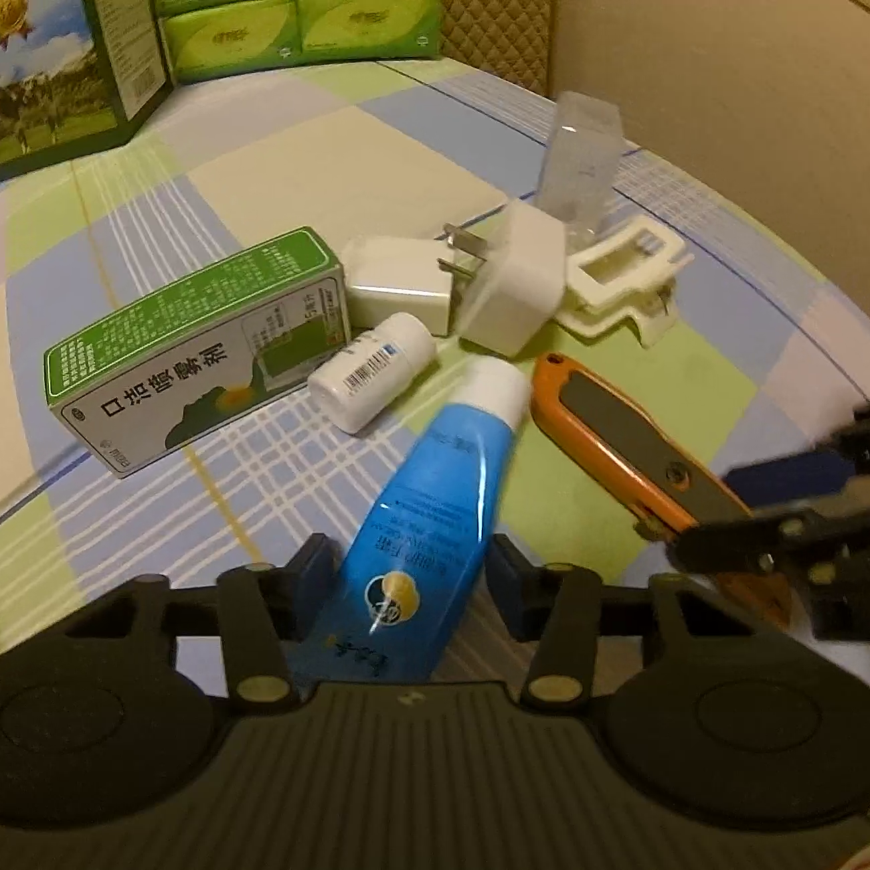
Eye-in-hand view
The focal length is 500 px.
the white pill bottle at 370,371 width estimate (inches): 1.0
closer to camera (the blue tube at 423,528 vs the white pill bottle at 370,371): blue tube
the white pill bottle at 370,371 span (inches): 2.0
